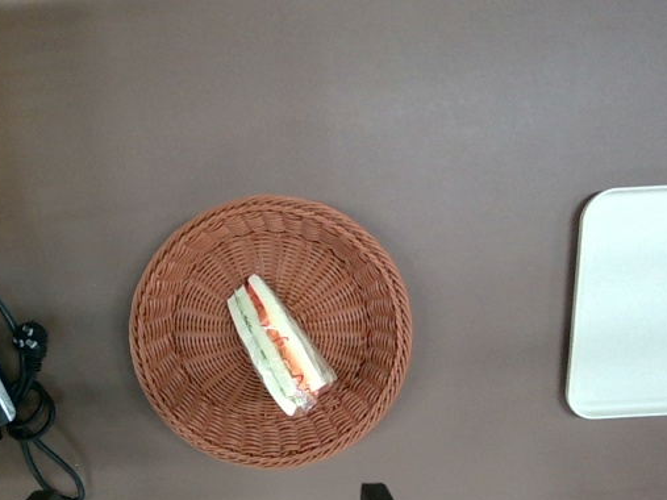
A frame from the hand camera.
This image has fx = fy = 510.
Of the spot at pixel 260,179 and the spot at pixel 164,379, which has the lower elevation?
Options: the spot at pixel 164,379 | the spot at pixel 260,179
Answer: the spot at pixel 260,179
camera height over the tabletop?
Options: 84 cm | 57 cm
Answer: 57 cm
